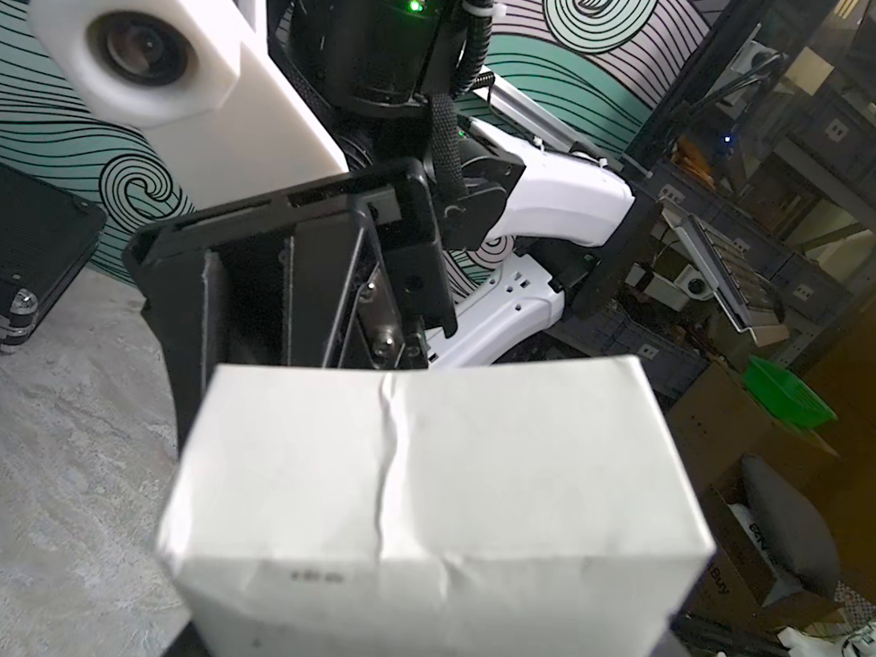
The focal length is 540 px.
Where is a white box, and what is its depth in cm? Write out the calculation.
Pixel: (438, 544)
Edge pixels: (168, 565), (712, 553)
Span in the image = sqrt((712 - 168)**2 + (565 - 553)**2) = 544 px
Real span ~ 6.6 cm
Distance = focal length * real span / span in the image = 540 * 6.6 / 544 = 6.6 cm
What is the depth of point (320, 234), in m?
0.140
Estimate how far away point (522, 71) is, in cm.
64.4
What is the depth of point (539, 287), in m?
0.463
